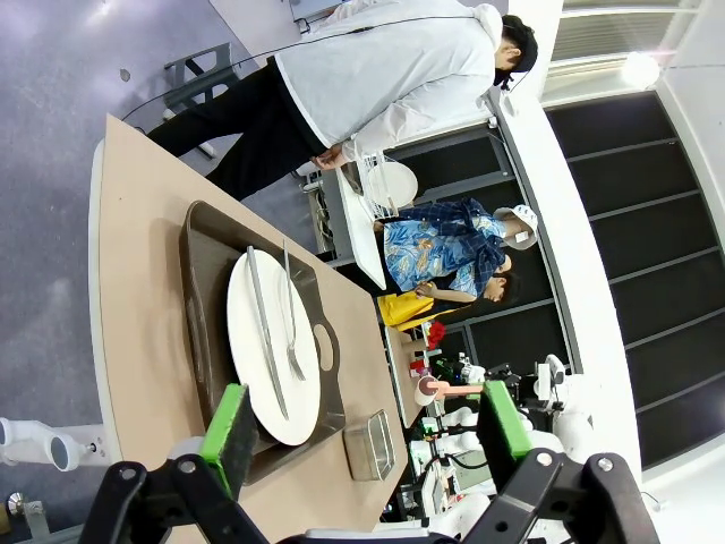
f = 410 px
range to the spot at pixel (391, 243)	2.3 m.
farther from viewpoint the spot at pixel (544, 164) vs the spot at pixel (352, 92)	The spot at pixel (544, 164).
camera range to the spot at pixel (114, 183)	0.3 m.
